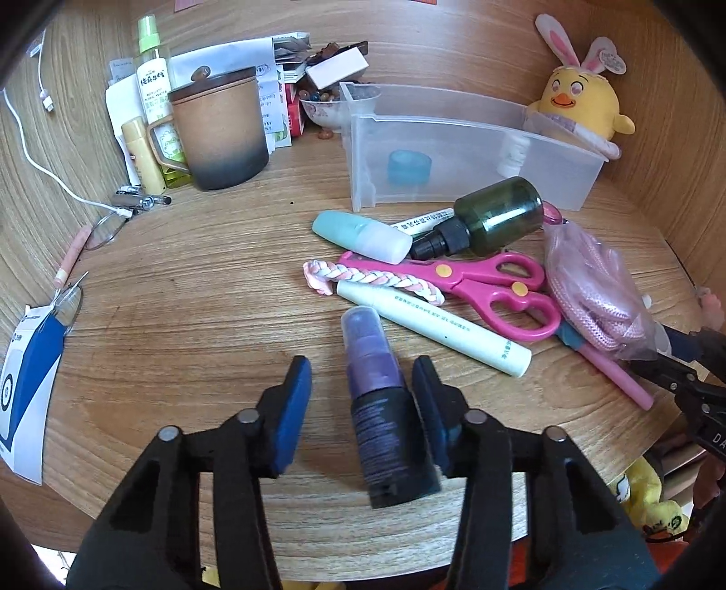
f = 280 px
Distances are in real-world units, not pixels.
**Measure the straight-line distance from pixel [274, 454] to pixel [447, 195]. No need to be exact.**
22 centimetres.

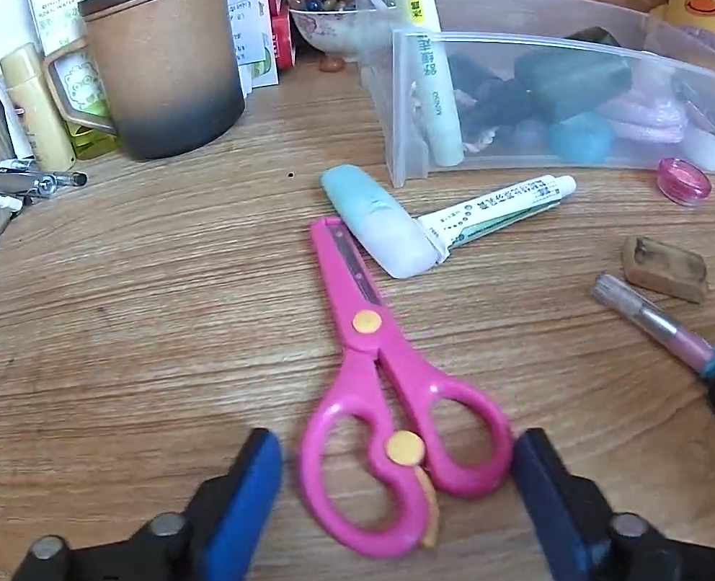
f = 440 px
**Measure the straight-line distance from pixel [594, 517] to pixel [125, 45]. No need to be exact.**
28 centimetres.

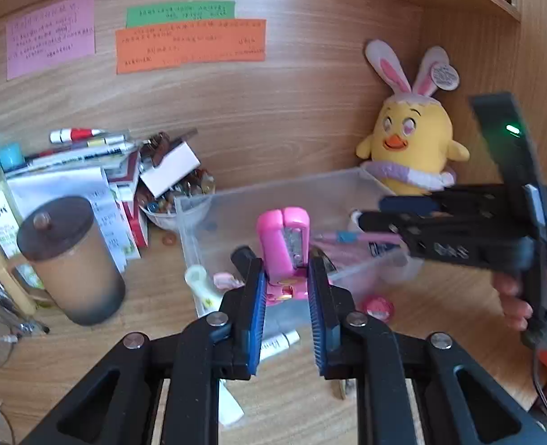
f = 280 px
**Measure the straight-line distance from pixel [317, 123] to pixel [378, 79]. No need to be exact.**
15 centimetres.

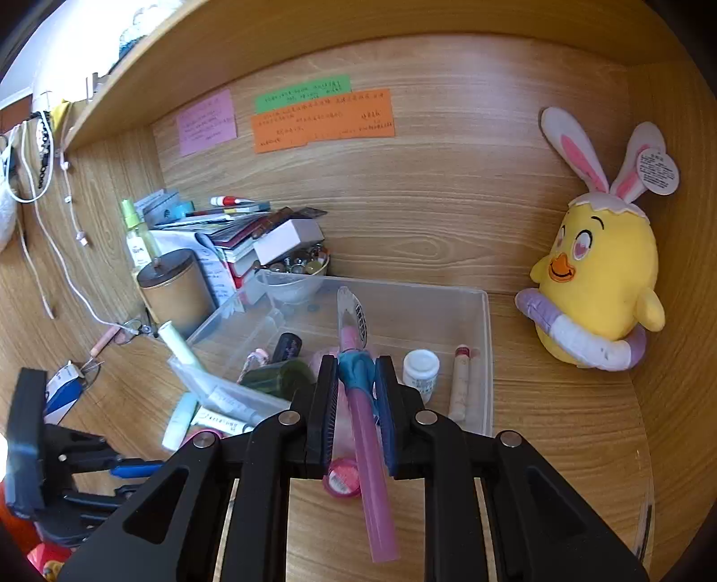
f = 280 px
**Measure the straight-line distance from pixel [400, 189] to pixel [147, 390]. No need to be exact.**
42 centimetres.

